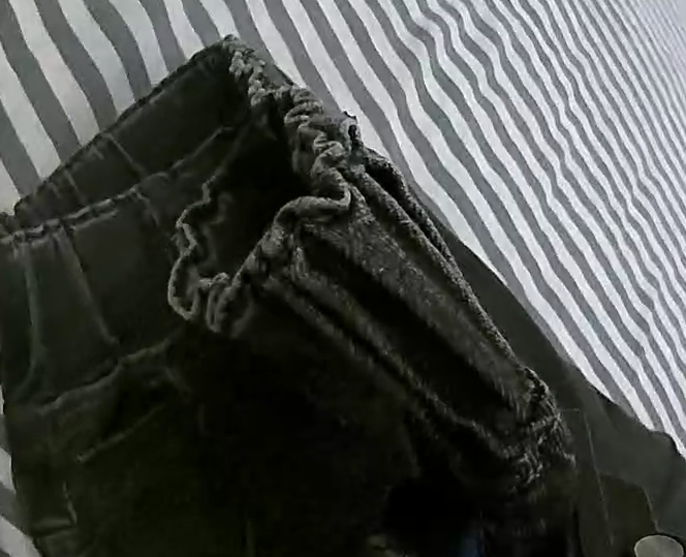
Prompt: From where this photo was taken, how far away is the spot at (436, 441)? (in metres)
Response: 0.088 metres

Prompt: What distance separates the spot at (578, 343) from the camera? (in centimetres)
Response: 30.3 centimetres

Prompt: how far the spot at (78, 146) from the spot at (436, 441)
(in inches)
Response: 6.1 inches

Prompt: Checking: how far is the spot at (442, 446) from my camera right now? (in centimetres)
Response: 8.8 centimetres

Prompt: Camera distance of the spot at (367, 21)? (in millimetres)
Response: 268 millimetres

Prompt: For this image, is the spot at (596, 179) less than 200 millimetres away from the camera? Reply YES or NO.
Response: NO

